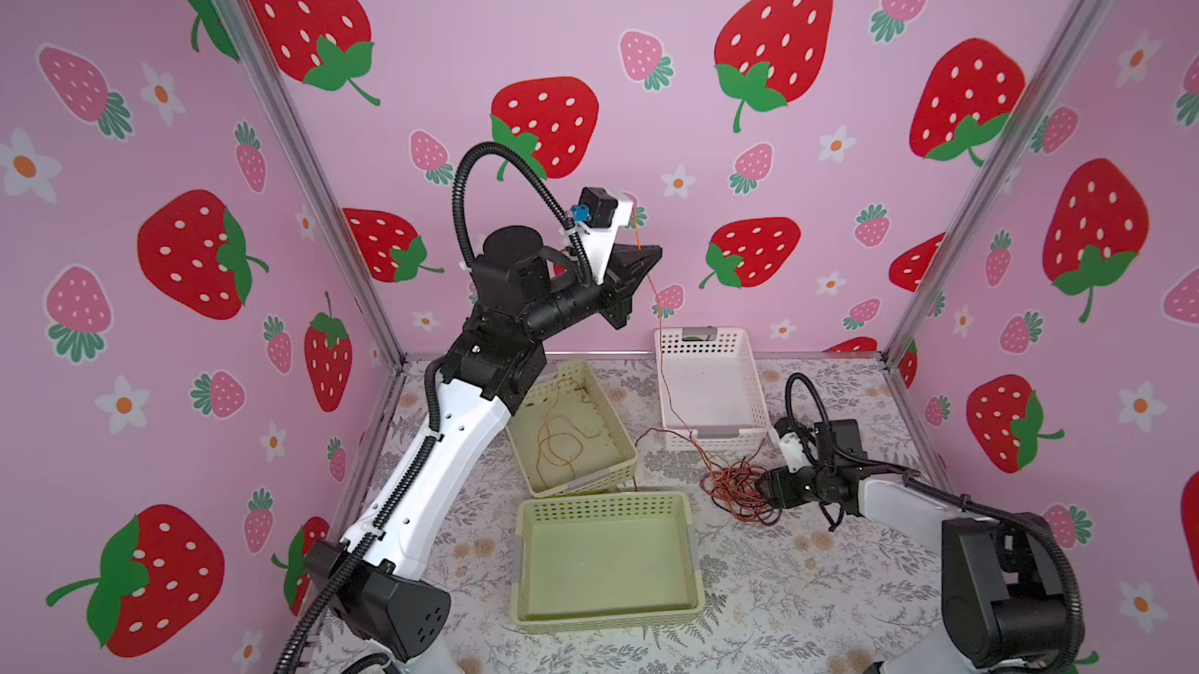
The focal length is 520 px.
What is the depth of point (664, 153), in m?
0.914
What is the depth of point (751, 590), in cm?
88.4
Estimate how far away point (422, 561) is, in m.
0.463
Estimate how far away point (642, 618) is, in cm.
80.3
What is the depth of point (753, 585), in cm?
89.2
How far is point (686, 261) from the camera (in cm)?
108.3
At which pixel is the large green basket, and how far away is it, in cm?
(584, 560), 91.7 cm
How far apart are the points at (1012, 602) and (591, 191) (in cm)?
54.6
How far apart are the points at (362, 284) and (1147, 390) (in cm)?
128.7
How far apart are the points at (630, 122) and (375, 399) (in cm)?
80.9
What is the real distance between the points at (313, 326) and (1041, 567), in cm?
109.1
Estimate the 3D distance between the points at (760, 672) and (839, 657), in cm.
13.0
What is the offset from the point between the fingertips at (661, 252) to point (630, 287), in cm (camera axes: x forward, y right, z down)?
-6.6, -3.8, 5.8
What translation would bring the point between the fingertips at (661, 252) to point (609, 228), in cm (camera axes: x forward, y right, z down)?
-9.4, -6.1, 0.4
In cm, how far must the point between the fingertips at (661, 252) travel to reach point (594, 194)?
14.1
